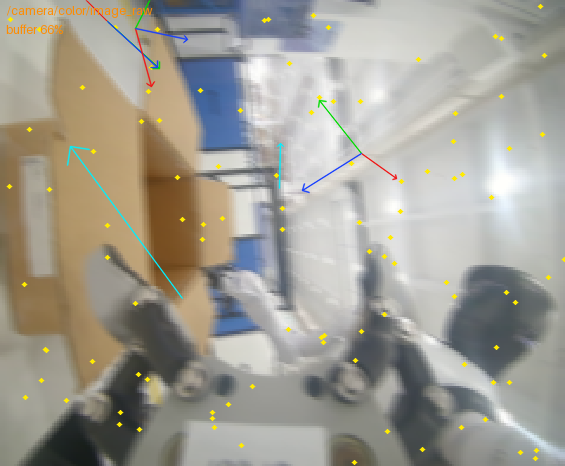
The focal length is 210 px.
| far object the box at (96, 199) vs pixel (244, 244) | pixel (244, 244) |
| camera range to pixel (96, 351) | 0.13 m |
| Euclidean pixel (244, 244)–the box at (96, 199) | 3.15 m |
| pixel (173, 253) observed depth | 0.52 m |
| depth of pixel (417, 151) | 4.11 m |
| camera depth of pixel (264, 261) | 3.44 m |
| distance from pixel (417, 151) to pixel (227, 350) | 5.11 m |
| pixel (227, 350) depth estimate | 3.28 m |
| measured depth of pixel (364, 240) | 5.20 m |
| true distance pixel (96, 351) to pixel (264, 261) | 3.33 m |
